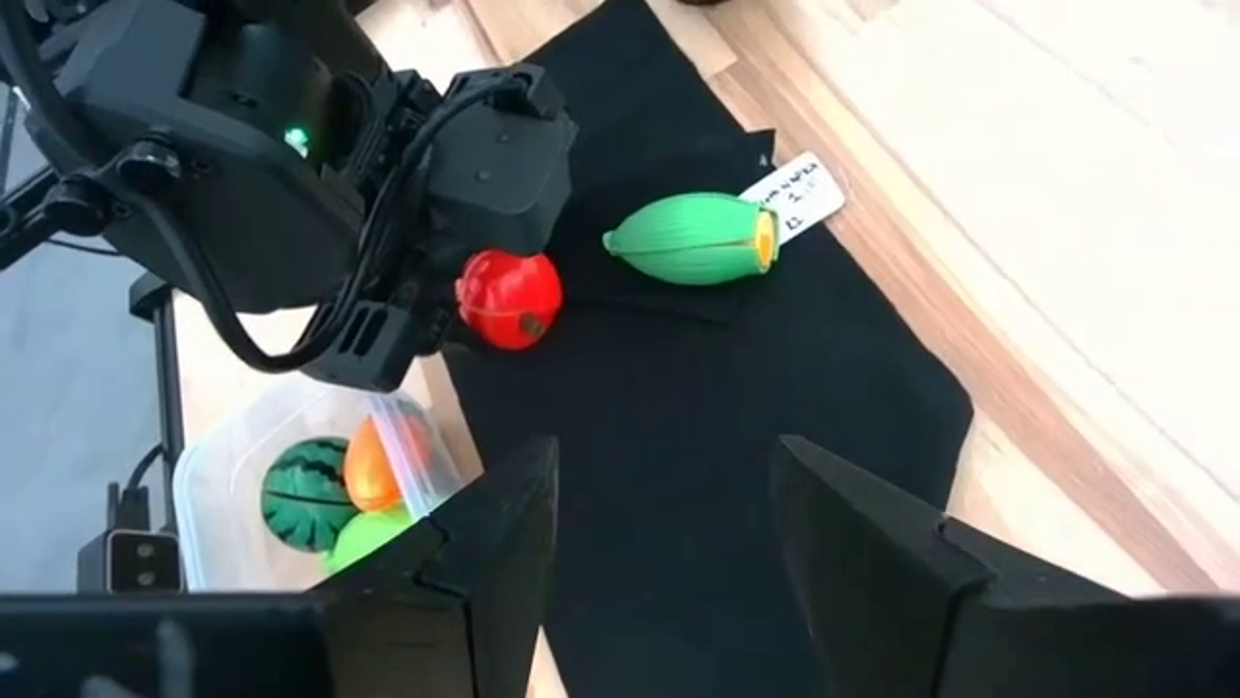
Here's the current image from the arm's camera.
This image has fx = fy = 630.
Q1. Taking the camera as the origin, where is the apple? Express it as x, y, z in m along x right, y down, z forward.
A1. -0.055, -0.031, 0.339

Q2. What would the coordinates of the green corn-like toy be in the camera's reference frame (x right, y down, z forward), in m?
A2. 0.039, -0.058, 0.316

